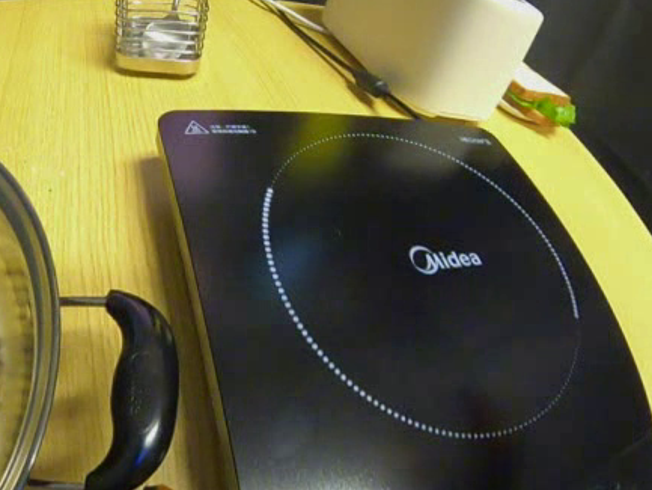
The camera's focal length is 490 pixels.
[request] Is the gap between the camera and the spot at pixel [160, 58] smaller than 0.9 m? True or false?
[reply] True.
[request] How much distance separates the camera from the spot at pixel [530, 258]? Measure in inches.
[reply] 10.9 in.
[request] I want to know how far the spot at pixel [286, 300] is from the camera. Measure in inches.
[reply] 7.9 in.
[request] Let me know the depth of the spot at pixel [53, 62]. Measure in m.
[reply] 0.361 m.
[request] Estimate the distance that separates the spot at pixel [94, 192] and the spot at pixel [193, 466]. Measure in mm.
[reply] 195 mm.
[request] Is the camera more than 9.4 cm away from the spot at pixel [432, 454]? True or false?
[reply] True.
